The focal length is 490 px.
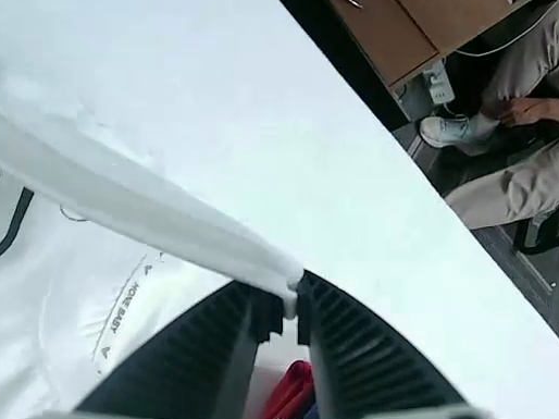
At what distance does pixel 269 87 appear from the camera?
36.9 centimetres

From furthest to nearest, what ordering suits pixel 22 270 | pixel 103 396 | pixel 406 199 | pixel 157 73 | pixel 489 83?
pixel 489 83
pixel 406 199
pixel 157 73
pixel 22 270
pixel 103 396

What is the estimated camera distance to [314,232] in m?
0.350

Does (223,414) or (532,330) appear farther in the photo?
(532,330)

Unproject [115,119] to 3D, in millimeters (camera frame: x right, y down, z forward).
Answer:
(-96, -53, 298)

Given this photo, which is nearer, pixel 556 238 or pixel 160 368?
pixel 160 368

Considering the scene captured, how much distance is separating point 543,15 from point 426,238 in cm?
104.1

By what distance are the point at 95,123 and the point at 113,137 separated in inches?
0.49

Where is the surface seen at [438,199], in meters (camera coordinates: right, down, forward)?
(0.144, -0.009, 0.435)

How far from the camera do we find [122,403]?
0.281 ft

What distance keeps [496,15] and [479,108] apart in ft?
1.776

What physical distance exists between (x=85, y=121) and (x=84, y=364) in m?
0.132

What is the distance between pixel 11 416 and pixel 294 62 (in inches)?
11.63

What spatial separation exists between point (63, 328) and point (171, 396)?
18.5 cm

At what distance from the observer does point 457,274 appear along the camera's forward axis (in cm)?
41.8

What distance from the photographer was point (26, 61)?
0.921ft

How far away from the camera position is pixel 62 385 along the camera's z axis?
0.242 m

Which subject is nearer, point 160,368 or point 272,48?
point 160,368

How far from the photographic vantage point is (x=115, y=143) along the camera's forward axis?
29.3cm

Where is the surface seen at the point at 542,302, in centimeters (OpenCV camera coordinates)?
(90.0, 31.7, 163.1)

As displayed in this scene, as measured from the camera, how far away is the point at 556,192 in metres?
1.176

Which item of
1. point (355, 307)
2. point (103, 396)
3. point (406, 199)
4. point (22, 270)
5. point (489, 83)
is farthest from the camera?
point (489, 83)

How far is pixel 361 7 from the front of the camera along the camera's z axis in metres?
1.085
